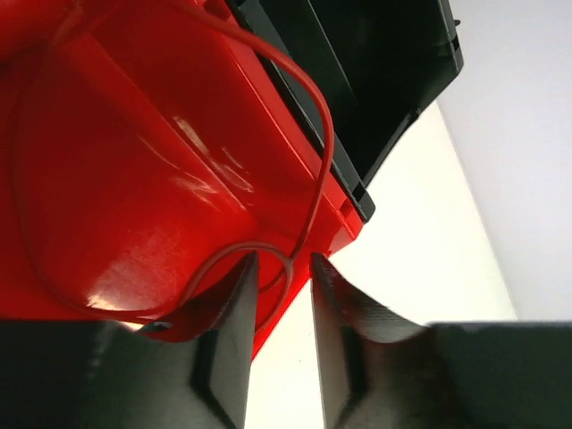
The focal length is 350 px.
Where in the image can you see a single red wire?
[328,136]

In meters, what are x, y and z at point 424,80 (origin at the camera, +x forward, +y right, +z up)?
(0.231, 0.090, 0.092)

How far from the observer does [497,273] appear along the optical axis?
55.9cm

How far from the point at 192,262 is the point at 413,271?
259 mm

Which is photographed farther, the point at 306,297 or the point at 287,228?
the point at 306,297

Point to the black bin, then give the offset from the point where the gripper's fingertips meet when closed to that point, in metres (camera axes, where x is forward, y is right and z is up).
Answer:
[375, 72], offset (0.100, 0.064, 0.122)

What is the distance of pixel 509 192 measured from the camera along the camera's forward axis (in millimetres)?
411

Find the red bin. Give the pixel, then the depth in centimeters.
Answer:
(135, 179), 16.8 centimeters

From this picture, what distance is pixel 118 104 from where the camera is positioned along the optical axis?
15.7 cm

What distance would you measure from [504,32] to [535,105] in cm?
7.5

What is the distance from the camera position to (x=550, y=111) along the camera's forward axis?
0.299m

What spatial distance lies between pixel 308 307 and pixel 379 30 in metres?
0.200

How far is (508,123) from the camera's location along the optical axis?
0.333 m

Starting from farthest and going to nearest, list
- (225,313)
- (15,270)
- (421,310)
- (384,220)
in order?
1. (421,310)
2. (384,220)
3. (15,270)
4. (225,313)

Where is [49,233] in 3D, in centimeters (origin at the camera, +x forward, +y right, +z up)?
(14.7, -10.1, -0.6)

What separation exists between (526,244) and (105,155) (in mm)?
523

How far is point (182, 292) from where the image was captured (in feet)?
0.631

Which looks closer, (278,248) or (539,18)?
(278,248)

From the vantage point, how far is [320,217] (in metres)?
0.182

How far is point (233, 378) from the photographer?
80 mm
